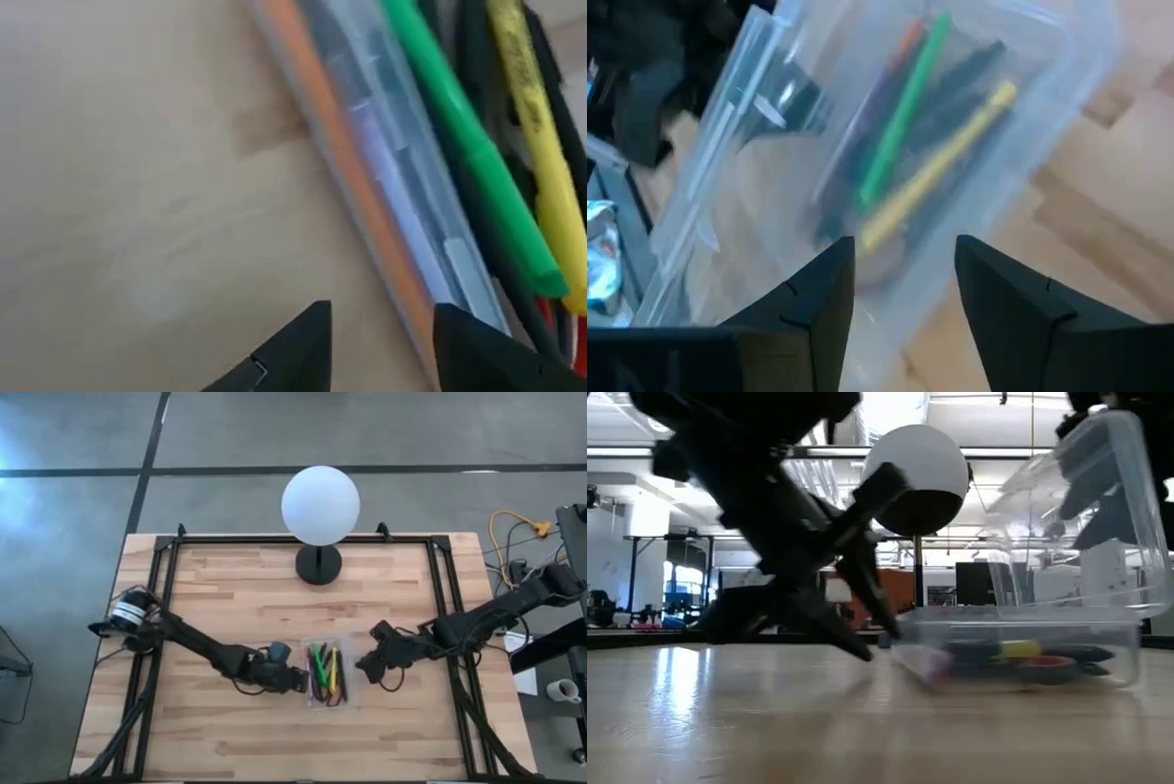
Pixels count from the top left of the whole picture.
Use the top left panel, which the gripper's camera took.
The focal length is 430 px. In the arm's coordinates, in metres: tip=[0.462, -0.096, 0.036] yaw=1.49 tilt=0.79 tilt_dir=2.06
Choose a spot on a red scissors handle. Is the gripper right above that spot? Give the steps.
Red scissors handle: at (586, 333)
Where the gripper would land: (330, 313)
Gap right in the picture ≈ 0.086 m
Gap up in the picture ≈ -0.010 m
Picture right, in the arm's axes = (cos(yaw), sin(yaw)) = (cos(1.49), sin(1.49)) = (0.081, 0.997)
Picture up, in the arm's axes = (-sin(yaw), cos(yaw)) = (-0.997, 0.081)
Move = gap right * picture right + gap up * picture up = 0.086 * (0.081, 0.997) + (-0.010) * (-0.997, 0.081) = (0.017, 0.085) m
Target = tip + move = (0.462, -0.096) + (0.017, 0.085) = (0.479, -0.011) m
Length of the move = sqrt(0.017^2 + 0.085^2) = 0.087 m
Lined up (within 0.02 m)? 0.087 >= 0.02, so no
